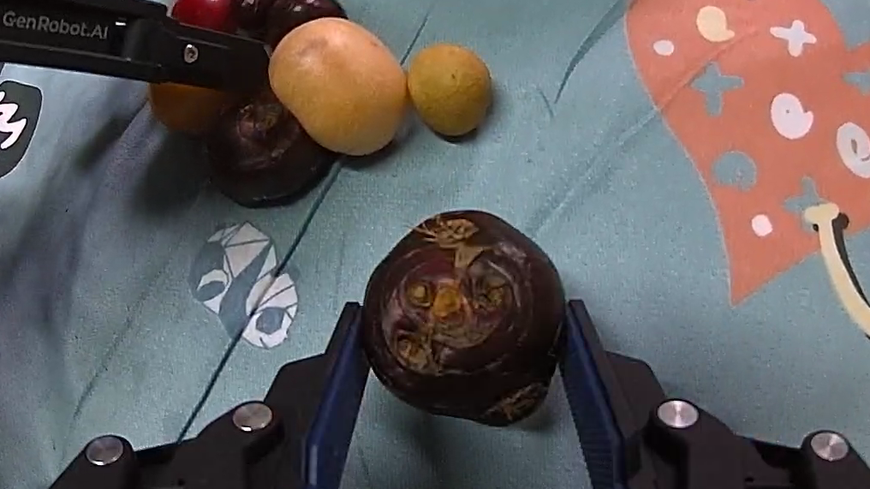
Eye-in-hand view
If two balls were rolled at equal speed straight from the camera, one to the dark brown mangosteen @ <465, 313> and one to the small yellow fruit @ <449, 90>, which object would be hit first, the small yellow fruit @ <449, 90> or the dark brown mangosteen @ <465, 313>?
the dark brown mangosteen

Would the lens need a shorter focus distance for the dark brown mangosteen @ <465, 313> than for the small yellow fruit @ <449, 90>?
yes

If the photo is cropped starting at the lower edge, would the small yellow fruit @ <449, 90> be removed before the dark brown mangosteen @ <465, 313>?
no

